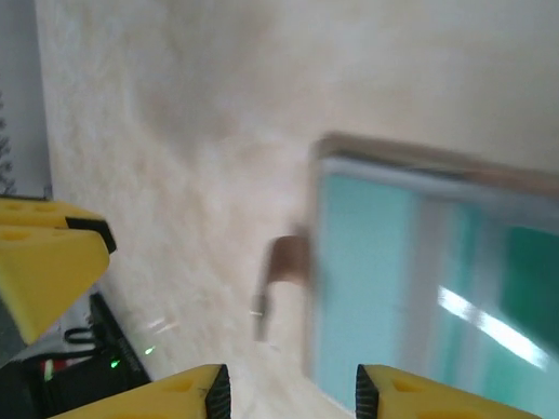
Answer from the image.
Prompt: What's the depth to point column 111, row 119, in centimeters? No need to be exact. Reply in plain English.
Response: Seen from the camera, point column 111, row 119 lies at a depth of 33 centimeters.

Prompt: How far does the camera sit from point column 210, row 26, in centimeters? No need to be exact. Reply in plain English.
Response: The estimated depth of point column 210, row 26 from the camera is 20 centimeters.

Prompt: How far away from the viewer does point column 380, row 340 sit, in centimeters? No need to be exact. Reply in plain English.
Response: From the lens, point column 380, row 340 is about 14 centimeters away.

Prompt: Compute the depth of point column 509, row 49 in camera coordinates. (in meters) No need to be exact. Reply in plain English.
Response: The z-distance from the camera to point column 509, row 49 is 0.10 meters.

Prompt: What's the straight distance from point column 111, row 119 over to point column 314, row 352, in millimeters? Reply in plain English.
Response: A straight line from point column 111, row 119 to point column 314, row 352 would be 245 millimeters long.

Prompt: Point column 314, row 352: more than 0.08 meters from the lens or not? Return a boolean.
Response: True

